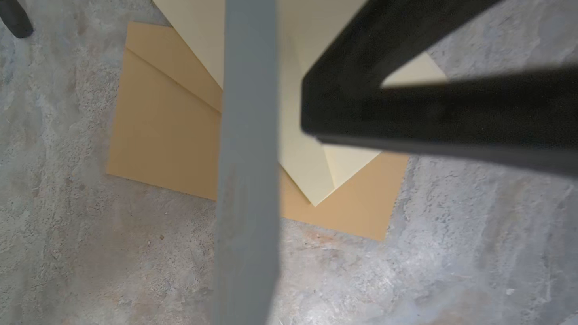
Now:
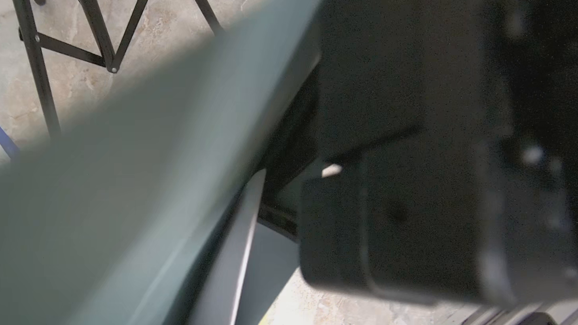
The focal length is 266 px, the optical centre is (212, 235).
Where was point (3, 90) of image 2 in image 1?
out of view
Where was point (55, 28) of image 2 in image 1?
out of view
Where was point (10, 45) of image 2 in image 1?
out of view
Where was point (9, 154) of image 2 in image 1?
out of view
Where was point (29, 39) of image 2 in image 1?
out of view
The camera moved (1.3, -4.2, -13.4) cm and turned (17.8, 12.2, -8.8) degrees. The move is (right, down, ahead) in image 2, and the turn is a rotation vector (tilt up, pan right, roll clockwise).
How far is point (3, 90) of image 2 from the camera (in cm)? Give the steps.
Match in image 1: out of view, so can't triangulate
Depth ≈ 37.2 cm
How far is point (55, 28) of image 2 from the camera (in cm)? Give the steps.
Match in image 1: out of view, so can't triangulate
Depth ≈ 39.7 cm
